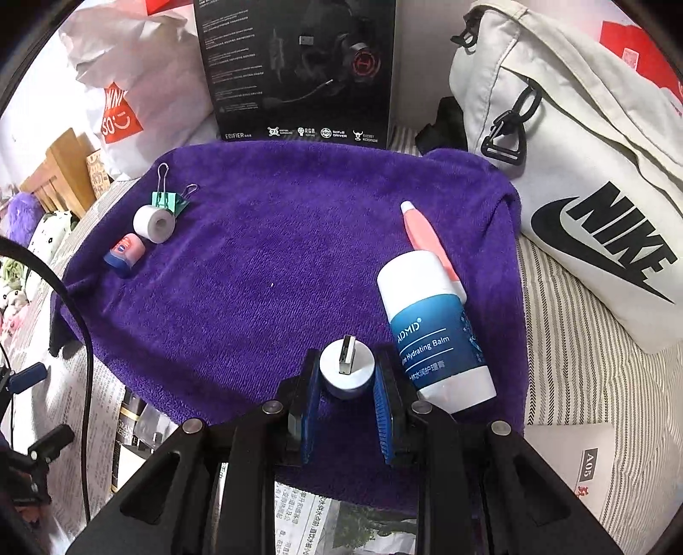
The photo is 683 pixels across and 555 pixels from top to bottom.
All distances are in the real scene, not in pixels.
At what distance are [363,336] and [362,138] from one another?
0.686 feet

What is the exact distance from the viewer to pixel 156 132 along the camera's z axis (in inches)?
8.08

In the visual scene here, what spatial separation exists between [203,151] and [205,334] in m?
0.190

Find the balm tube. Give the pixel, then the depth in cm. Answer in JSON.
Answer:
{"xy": [431, 324], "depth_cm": 10.1}

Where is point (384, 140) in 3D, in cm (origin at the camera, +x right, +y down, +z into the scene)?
(3.8, -15.4, 23.6)

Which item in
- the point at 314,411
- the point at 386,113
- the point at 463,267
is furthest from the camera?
the point at 386,113

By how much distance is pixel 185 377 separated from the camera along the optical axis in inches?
4.72

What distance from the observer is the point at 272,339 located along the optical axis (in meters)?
0.134

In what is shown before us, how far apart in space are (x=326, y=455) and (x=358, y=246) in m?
0.123

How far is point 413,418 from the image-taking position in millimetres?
73

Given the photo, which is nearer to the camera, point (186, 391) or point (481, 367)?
point (481, 367)

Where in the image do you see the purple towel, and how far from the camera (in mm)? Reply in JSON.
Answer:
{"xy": [265, 278], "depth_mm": 156}

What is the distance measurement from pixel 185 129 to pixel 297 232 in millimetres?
237

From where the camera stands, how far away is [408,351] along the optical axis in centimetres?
10.4

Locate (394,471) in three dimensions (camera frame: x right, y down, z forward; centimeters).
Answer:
(2.1, 8.1, 9.6)

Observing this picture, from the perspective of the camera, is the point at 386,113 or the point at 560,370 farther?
the point at 386,113

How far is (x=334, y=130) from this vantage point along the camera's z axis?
23.7 cm

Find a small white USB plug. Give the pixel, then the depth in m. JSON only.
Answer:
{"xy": [347, 366], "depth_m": 0.101}

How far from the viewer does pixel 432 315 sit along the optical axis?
0.337 ft

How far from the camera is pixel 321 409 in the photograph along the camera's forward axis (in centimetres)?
11.4
